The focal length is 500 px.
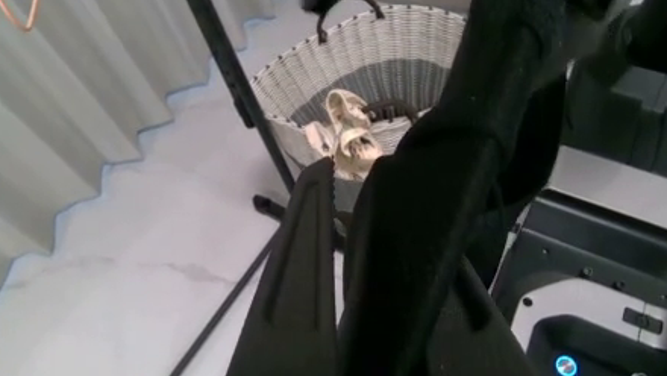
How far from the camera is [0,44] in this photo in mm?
1129

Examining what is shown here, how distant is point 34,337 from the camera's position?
4.094ft

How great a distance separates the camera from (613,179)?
1.404ft

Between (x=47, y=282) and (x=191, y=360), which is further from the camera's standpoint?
(x=47, y=282)

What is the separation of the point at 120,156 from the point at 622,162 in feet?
4.671

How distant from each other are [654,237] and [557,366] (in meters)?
0.138

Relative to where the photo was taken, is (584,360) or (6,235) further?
(6,235)

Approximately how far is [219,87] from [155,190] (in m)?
0.438

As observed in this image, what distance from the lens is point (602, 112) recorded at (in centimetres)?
46.7

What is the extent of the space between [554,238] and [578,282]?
4.6cm

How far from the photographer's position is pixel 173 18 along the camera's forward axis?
1.494 metres

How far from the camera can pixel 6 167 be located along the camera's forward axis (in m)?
1.292

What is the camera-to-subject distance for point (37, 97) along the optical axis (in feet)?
4.141

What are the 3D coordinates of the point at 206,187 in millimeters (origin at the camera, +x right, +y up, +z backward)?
(-374, 0, -1447)

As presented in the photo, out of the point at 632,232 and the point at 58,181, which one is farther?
the point at 58,181

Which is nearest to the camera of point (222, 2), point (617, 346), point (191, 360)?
point (617, 346)

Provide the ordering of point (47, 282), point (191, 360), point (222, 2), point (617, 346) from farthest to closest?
point (222, 2) → point (47, 282) → point (191, 360) → point (617, 346)

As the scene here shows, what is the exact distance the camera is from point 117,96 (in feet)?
4.755

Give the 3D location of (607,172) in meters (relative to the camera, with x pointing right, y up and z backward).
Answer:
(0.234, 0.013, -0.432)

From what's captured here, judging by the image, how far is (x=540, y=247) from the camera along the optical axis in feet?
1.388

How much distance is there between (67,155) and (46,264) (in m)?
0.320

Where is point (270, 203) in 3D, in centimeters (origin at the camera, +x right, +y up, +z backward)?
(-17.1, -4.5, -133.3)

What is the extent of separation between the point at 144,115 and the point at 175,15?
326mm
